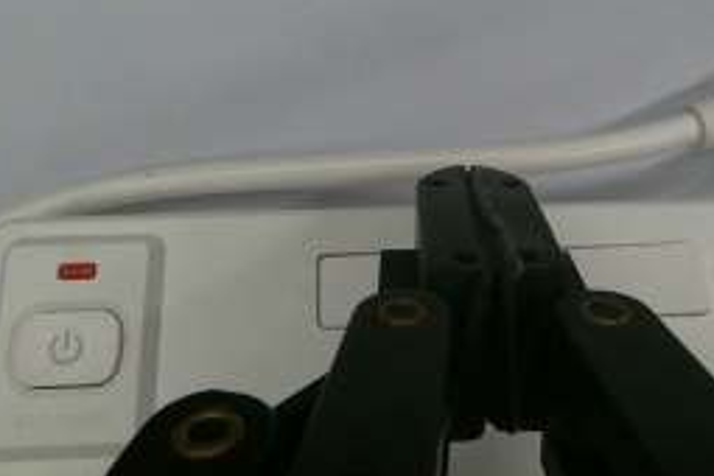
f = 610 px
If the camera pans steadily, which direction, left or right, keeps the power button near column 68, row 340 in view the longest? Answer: Left.
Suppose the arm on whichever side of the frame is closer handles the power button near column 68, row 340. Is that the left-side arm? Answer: Yes.
